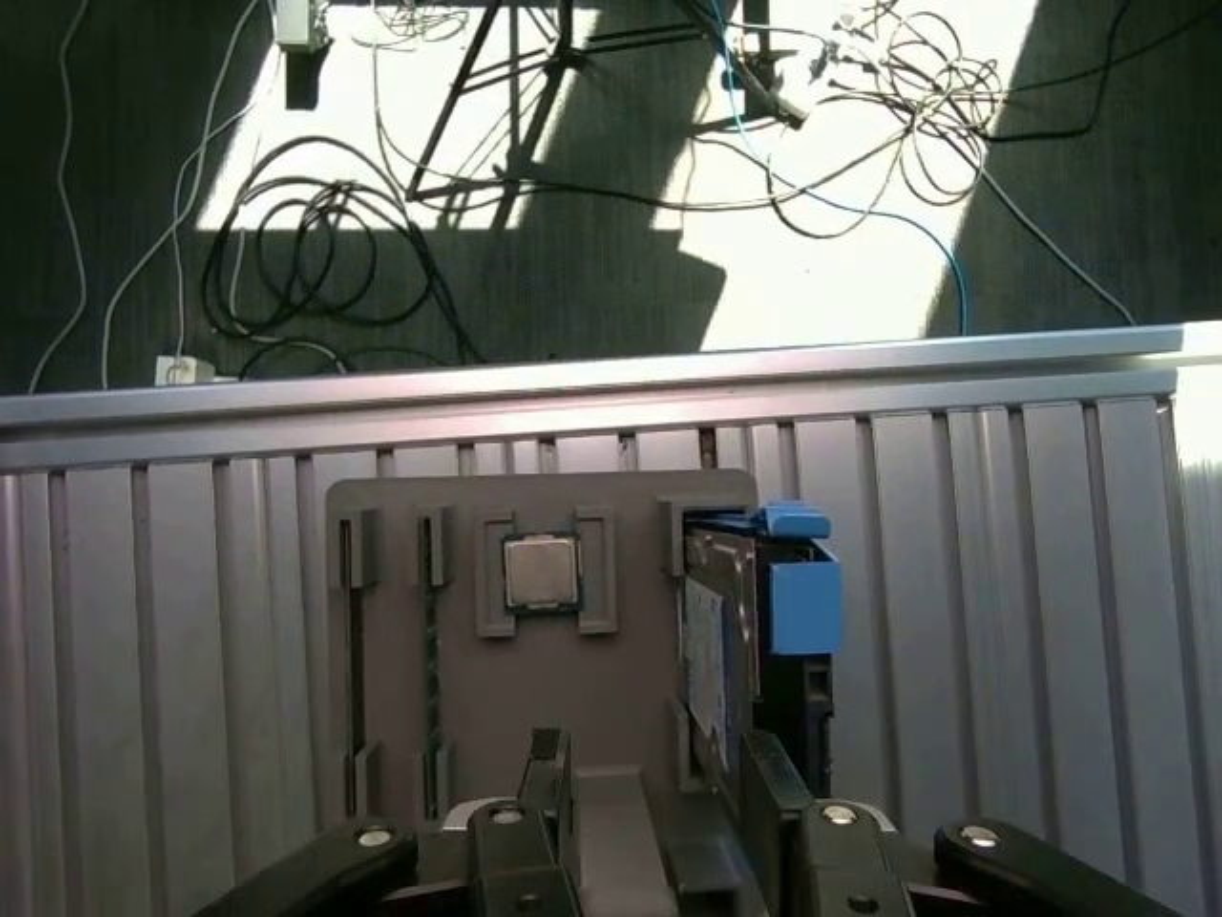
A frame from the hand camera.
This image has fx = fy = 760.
Does the processor chip at (539, 568) have a width smaller than 5.5 cm? Yes or no?
Yes.

Someone wants to drag the processor chip at (539, 568) to the blue rail at (802, 598). Do they drag it right or left in the picture?
Right.

If a person carried the blue rail at (802, 598) to the processor chip at (539, 568), would they be moving it farther from the camera or closer to the camera?
Farther.

Which is true of the grey fixture tray at (631, 707) compared with the blue rail at (802, 598): it is farther from the camera, or it is closer to the camera?
Farther.

Moving the grey fixture tray at (631, 707) toward the processor chip at (539, 568): up or down, as seen in the picture?
Up.

For the blue rail at (802, 598) to reach the location of the disk at (711, 660), what distances along the camera's left/right, up/down and forward/back are needed?
1.8 cm left, then 3.4 cm down, then 6.5 cm forward.

